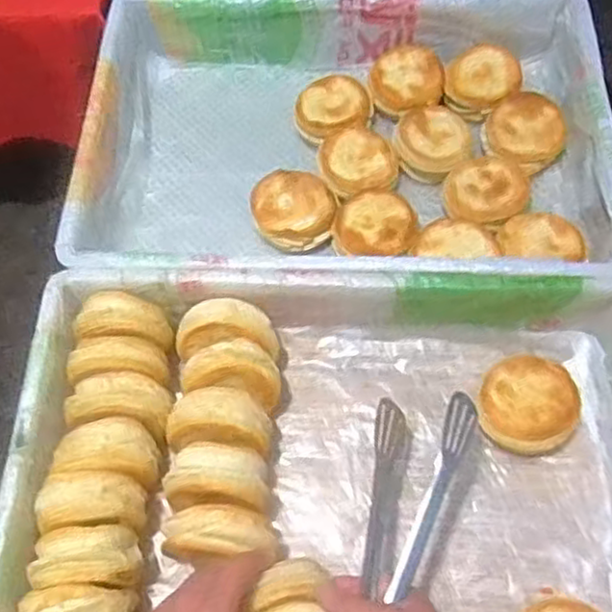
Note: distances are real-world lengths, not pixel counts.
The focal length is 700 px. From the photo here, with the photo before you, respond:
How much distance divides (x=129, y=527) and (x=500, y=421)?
0.373 metres

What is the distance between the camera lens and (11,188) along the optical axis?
1.898 metres

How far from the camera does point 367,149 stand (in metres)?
0.878

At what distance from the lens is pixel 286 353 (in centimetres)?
78.0

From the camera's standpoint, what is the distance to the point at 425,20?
929mm

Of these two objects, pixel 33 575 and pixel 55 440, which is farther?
pixel 55 440

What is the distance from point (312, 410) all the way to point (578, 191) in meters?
0.409

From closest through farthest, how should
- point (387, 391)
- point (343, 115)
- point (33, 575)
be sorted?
point (33, 575), point (387, 391), point (343, 115)

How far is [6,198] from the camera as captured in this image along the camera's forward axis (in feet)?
6.253

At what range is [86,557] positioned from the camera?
1.984 ft

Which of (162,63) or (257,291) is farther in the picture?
(162,63)

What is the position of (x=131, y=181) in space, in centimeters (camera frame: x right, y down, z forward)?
(-22.2, -15.9, 88.5)

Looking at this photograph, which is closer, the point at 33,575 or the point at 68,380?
the point at 33,575

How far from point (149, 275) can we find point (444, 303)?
299 mm

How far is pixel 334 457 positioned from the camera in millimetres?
732

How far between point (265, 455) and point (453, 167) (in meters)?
0.434

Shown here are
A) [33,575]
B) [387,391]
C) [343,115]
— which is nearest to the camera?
[33,575]

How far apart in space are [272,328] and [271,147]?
1.052 feet

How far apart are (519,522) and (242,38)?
69.3cm

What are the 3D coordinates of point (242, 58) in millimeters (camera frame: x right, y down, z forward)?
(-89, -350, 984)

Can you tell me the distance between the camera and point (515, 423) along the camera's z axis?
27.50 inches

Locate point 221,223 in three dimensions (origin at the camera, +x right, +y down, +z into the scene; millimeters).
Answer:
(-107, -104, 886)

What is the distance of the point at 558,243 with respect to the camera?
79.5 centimetres
